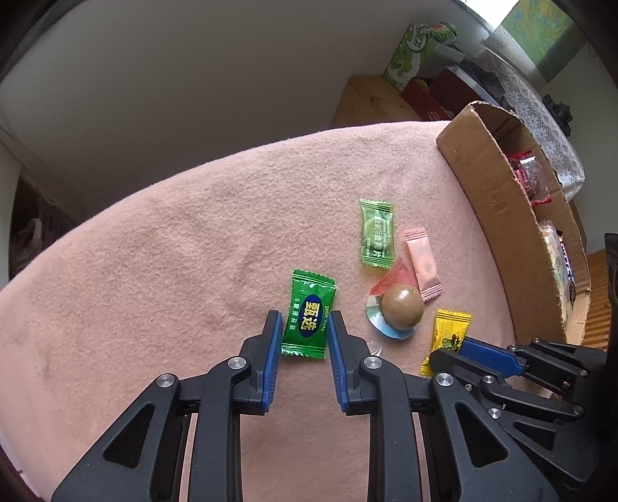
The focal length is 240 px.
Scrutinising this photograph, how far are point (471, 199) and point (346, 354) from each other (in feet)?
0.616

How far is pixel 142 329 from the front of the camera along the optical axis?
10.8 cm

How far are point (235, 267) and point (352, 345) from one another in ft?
0.243

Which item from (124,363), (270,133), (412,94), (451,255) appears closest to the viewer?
(124,363)

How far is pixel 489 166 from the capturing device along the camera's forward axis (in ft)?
0.454

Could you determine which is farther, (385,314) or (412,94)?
(412,94)

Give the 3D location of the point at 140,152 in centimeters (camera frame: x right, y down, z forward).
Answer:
(-44.8, -28.5, 48.7)

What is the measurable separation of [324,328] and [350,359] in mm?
43

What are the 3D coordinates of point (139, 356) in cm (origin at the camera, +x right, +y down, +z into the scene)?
(-9.4, 5.7, 10.3)

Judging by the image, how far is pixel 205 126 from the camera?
0.550 metres

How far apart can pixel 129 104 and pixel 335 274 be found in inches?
22.57

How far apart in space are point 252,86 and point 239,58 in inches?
4.22

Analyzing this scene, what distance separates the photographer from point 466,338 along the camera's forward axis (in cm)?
13.0

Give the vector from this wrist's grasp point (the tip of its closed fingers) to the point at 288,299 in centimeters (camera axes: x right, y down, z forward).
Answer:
(-0.9, -1.1, -0.2)

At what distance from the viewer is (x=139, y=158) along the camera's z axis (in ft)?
1.660

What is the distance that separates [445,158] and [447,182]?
3.0 cm

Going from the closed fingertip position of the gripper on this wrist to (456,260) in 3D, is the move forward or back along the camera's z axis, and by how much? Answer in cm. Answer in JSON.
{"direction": "forward", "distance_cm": 2.8}

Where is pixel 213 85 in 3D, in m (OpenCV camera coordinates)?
(-0.221, -0.413, 0.434)

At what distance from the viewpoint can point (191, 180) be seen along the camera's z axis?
13.6cm

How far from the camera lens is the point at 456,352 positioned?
12.8 centimetres

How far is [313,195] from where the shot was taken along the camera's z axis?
0.148 meters

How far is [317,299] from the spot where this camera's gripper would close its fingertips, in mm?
15

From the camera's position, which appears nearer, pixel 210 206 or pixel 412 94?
pixel 210 206

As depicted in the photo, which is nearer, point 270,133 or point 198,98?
point 198,98

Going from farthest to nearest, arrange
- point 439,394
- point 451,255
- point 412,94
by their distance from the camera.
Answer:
1. point 412,94
2. point 451,255
3. point 439,394

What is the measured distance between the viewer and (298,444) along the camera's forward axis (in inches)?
4.22

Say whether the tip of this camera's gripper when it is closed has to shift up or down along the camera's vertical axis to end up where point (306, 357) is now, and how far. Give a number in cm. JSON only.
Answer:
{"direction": "down", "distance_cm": 2.0}
